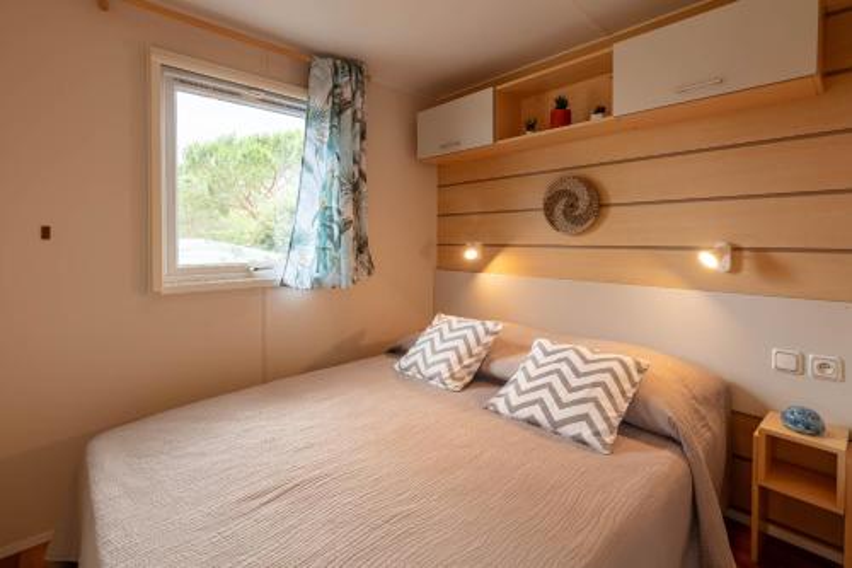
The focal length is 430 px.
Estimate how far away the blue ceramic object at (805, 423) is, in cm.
160.3
